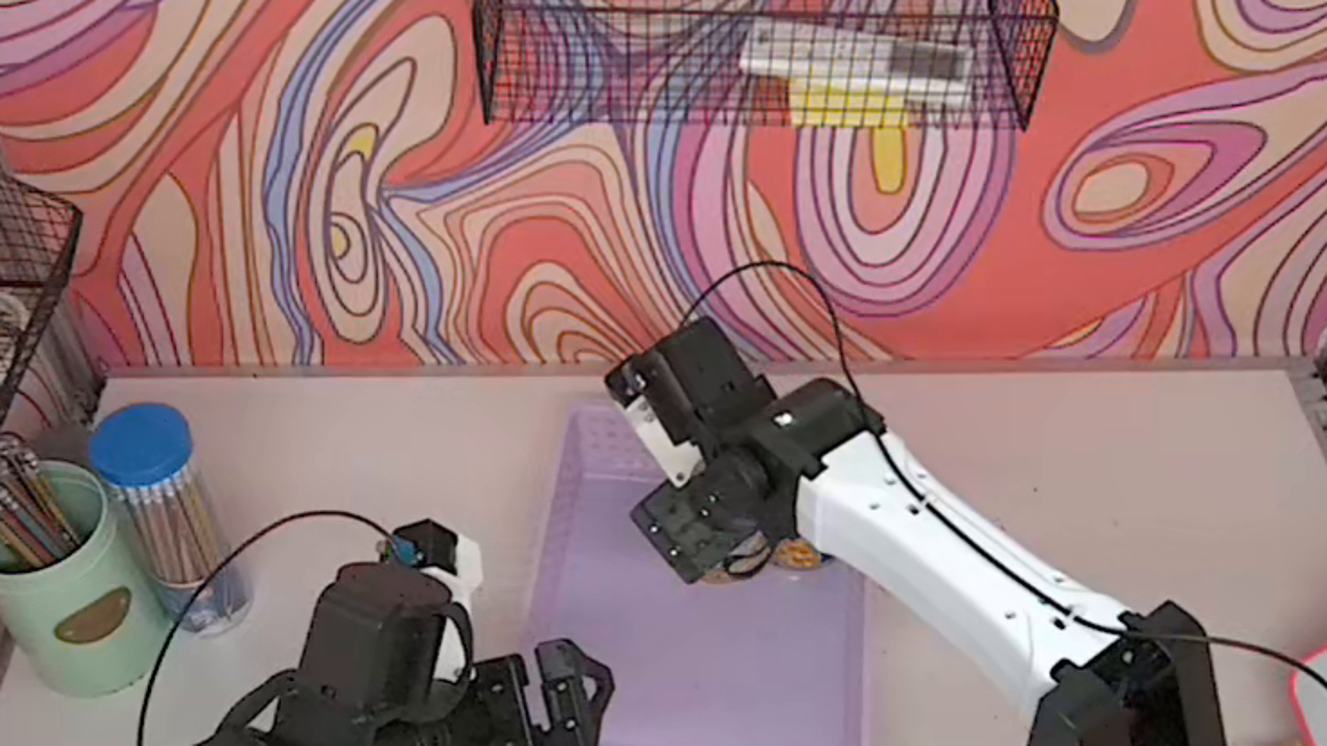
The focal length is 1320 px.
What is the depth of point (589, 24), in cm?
101.1
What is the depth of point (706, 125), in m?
1.081
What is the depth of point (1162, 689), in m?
0.647
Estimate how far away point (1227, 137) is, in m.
1.087
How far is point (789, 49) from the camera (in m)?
0.905
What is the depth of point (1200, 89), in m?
1.038
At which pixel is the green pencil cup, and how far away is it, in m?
(40, 545), 0.934 m
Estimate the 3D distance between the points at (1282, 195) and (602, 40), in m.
0.594
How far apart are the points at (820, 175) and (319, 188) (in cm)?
42.3
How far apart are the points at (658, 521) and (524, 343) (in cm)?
41.0
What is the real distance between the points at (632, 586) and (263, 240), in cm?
49.0
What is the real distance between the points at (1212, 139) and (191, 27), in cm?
81.8
